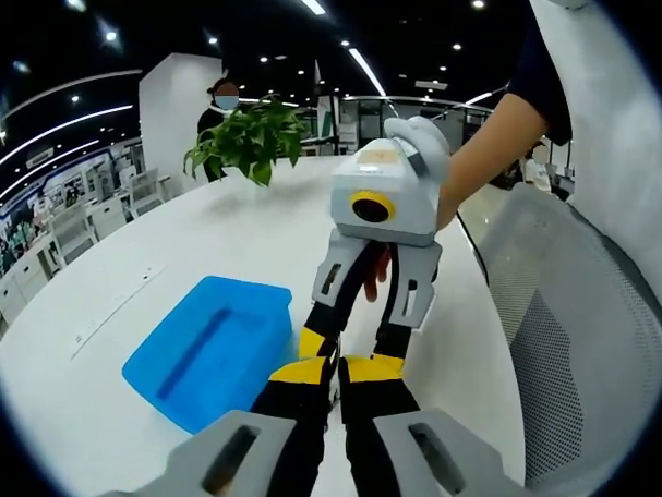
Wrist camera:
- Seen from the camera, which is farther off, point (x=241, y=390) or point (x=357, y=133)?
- point (x=357, y=133)
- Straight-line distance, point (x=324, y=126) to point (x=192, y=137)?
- 2.00 m
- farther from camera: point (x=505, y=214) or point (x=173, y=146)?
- point (x=173, y=146)
